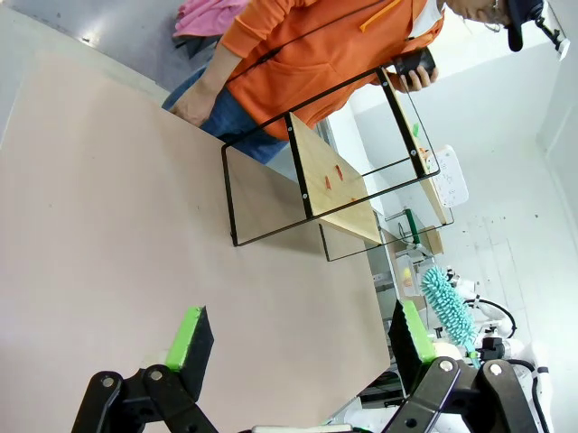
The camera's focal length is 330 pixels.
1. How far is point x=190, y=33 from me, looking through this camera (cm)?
180.7 centimeters
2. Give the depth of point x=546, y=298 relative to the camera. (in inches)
99.4 inches
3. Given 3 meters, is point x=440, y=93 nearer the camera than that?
Yes
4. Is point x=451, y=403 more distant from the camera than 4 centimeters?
Yes
